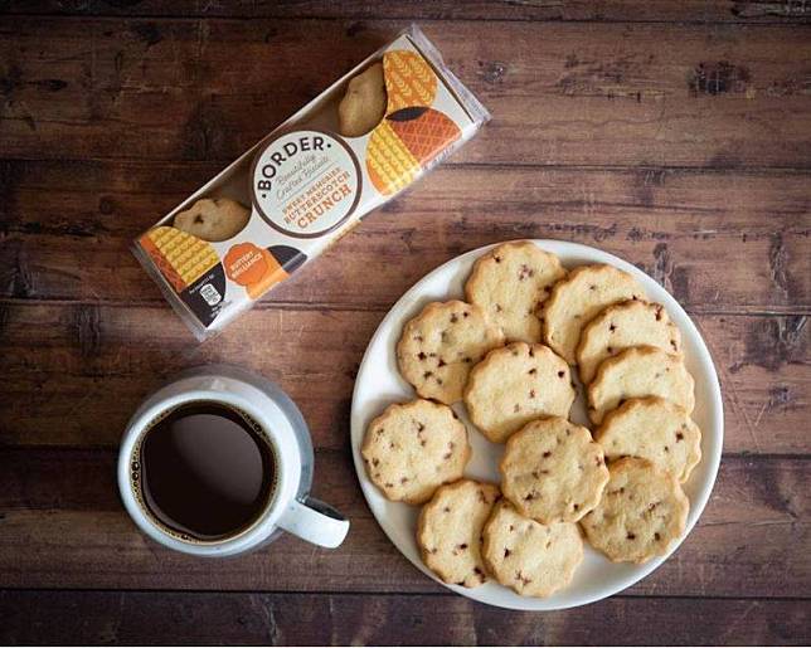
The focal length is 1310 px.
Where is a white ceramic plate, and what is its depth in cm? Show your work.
Location: (487, 454)
Endpoints: (357, 381), (714, 480)
Size in pixels = √((714 - 357)² + (480 - 381)²) = 370 px
Real size ≈ 20.3 cm
Distance from the camera = focal length × real size / size in pixels = 1310 × 20.3 / 370 = 71.9 cm
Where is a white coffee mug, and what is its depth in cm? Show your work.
Location: (277, 435)
Endpoints: (149, 398), (345, 536)
Size in pixels = √((345 - 149)² + (536 - 398)²) = 240 px
Real size ≈ 12.2 cm
Distance from the camera = focal length × real size / size in pixels = 1310 × 12.2 / 240 = 66.6 cm
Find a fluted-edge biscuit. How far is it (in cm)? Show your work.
Location: (518, 389)
Endpoints: (467, 410), (568, 366)
Size in pixels = √((568 - 467)² + (410 - 366)²) = 110 px
Real size ≈ 6.0 cm
Distance from the camera = focal length × real size / size in pixels = 1310 × 6.0 / 110 = 71.5 cm
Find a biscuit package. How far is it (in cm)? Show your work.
Location: (309, 183)
Endpoints: (165, 293), (450, 72)
Size in pixels = √((450 - 165)² + (293 - 72)²) = 361 px
Real size ≈ 19.2 cm
Distance from the camera = focal length × real size / size in pixels = 1310 × 19.2 / 361 = 69.7 cm
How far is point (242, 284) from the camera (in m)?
0.691
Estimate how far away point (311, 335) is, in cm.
74.6
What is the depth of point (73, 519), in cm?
74.8
